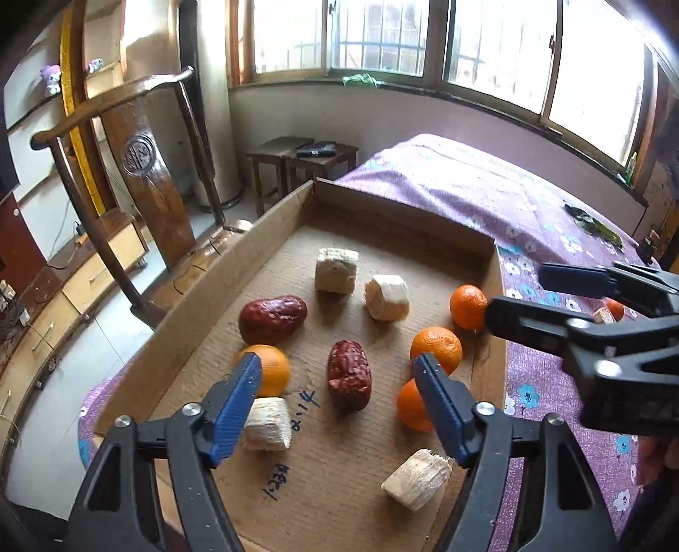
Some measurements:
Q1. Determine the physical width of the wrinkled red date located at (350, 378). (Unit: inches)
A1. 1.0 inches.

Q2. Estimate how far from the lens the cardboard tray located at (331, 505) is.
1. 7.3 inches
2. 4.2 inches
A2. 2.

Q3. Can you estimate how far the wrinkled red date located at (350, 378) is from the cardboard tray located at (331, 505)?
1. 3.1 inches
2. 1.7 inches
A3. 1.

